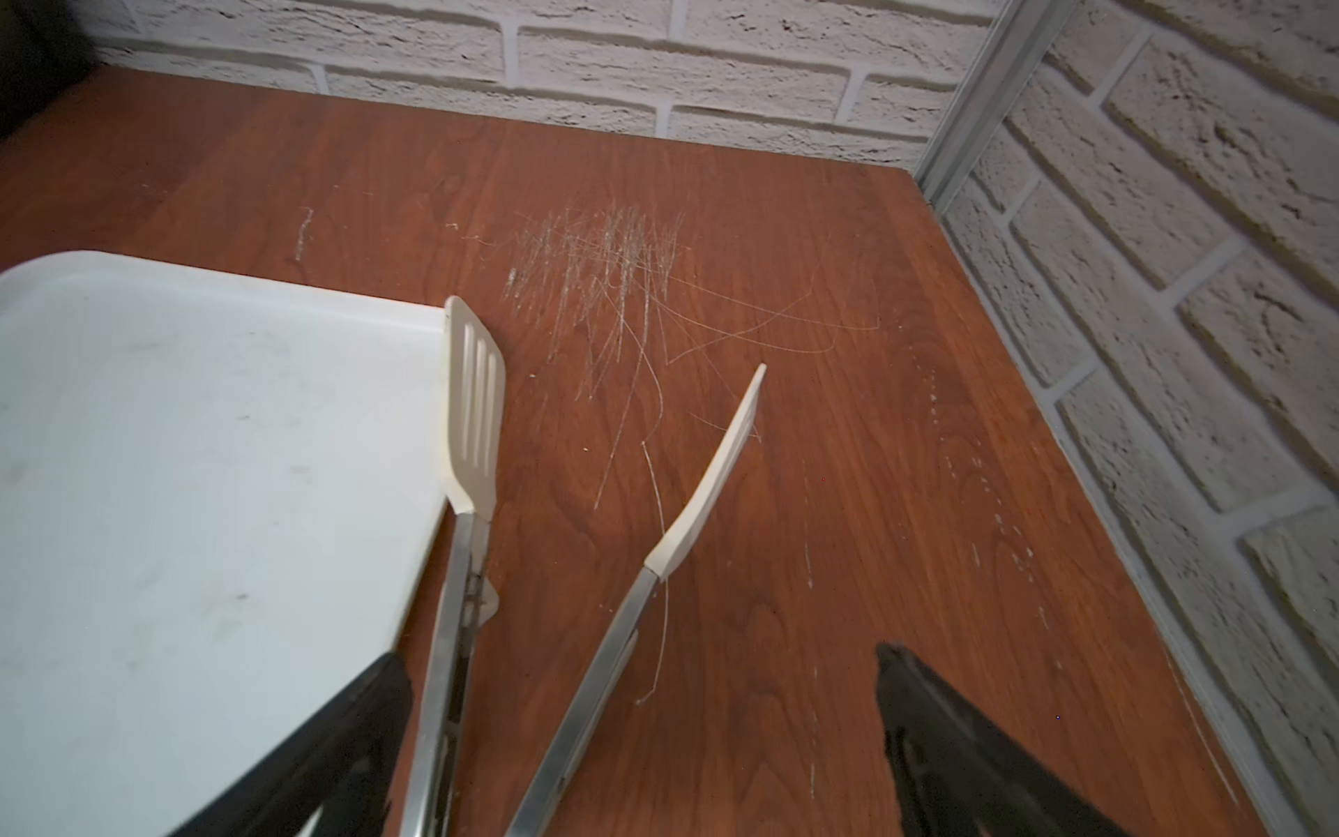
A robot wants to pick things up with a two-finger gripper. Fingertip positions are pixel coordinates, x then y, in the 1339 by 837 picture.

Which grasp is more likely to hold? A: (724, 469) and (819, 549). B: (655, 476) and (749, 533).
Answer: B

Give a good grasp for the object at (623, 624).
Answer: [[677, 479], [736, 517]]

